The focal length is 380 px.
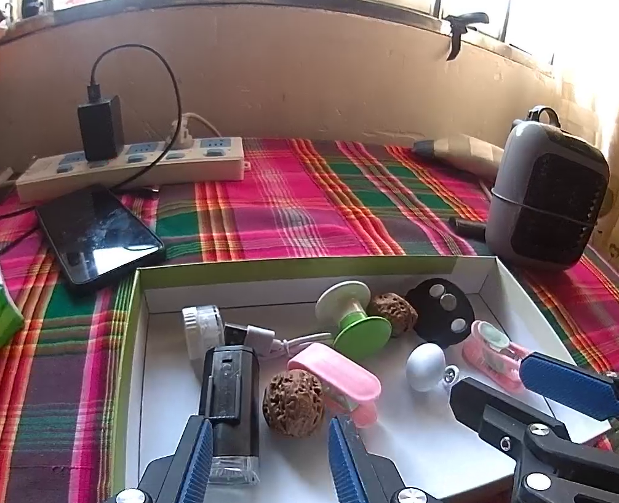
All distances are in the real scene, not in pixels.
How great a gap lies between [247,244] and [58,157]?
0.927 feet

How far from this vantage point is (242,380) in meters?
0.16

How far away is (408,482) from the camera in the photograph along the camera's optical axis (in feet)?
0.48

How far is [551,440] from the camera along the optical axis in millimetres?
87

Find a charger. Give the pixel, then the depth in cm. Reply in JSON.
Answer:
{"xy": [101, 128], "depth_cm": 33.7}

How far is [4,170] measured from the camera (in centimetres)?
41.5

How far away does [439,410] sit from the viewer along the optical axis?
18.2 centimetres

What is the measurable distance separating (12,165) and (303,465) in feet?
1.83

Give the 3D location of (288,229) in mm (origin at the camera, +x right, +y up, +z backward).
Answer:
(-17, 18, -309)

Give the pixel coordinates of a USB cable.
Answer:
[264, 336]

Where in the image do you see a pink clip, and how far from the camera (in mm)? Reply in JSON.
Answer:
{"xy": [341, 377], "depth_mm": 164}

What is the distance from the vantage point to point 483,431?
0.11 m

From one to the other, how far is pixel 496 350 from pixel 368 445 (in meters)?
0.10

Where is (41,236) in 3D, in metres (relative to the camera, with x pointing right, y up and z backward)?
(-0.233, 0.025, -0.275)

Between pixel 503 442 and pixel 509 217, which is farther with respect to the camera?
pixel 509 217

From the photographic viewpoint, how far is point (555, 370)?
142mm

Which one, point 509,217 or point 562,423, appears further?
point 509,217

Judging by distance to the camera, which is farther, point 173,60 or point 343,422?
point 173,60

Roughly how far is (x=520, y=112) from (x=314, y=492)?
70.6 cm

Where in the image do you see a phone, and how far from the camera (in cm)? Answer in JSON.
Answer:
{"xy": [98, 241], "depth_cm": 25.9}

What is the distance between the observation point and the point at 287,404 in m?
0.15
